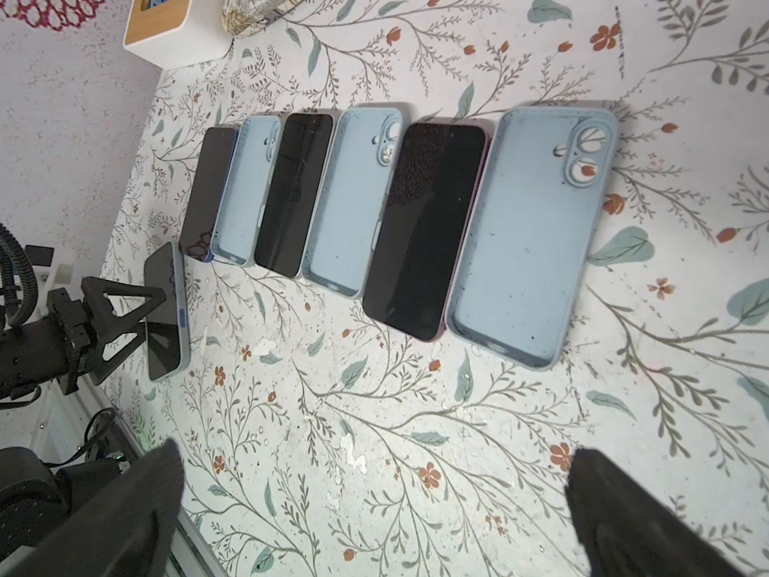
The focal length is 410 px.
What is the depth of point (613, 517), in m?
0.08
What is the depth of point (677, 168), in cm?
22.0
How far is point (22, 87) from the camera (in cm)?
55.5
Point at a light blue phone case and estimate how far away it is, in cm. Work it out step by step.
Location: (258, 137)
Opposite edges: (229, 263), (262, 116)
Apparent span = sqrt((262 - 229)**2 + (263 - 116)**2) = 151 px
Actual span ~ 15.3 cm
Depth = focal length * actual span / apparent span = 410 * 15.3 / 151 = 41.5 cm
